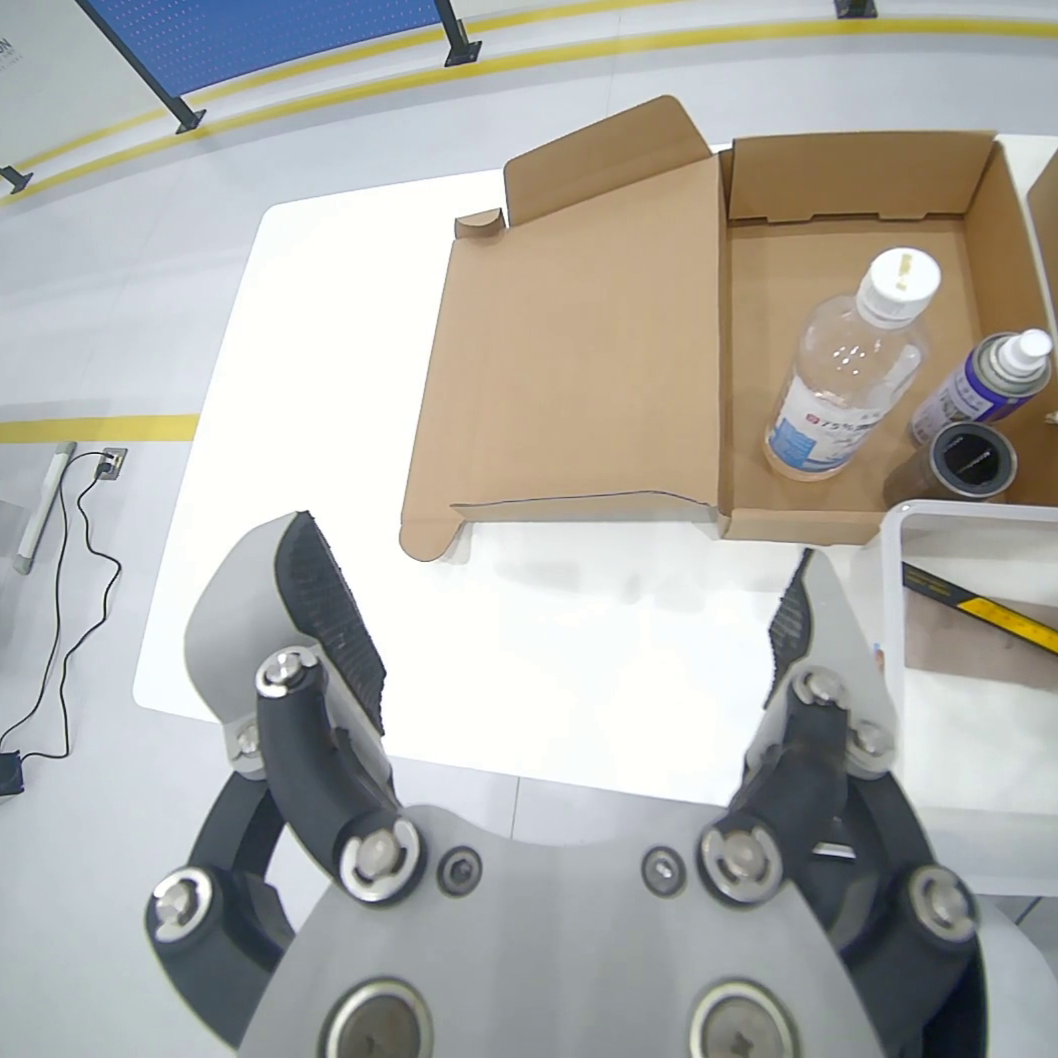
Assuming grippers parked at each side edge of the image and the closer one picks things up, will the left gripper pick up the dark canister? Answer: no
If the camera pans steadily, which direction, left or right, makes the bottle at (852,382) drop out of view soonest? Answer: left
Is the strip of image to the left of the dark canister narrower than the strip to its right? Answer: no
